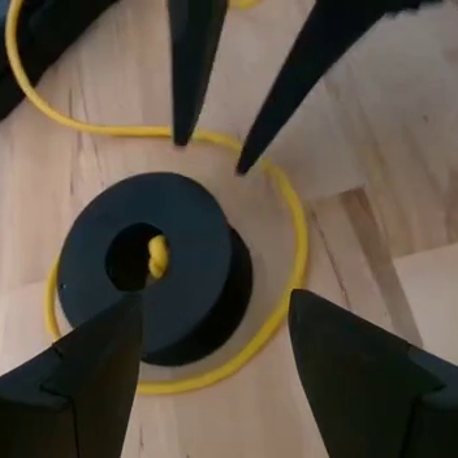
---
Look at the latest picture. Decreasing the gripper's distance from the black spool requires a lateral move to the left.
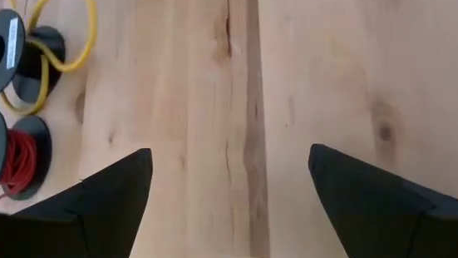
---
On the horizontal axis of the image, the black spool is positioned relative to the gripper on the left.
